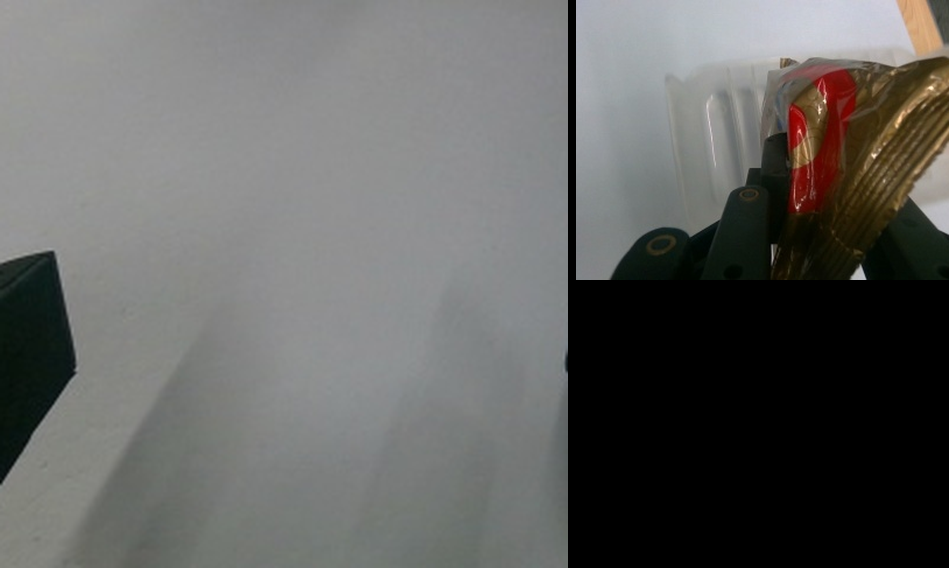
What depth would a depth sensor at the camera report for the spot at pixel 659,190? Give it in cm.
26.2 cm
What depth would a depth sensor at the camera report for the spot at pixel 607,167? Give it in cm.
26.1 cm
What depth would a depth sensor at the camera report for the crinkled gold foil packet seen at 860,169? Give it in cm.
5.9 cm
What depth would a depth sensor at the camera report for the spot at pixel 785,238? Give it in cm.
7.6 cm
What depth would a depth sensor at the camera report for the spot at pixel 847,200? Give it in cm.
6.1 cm
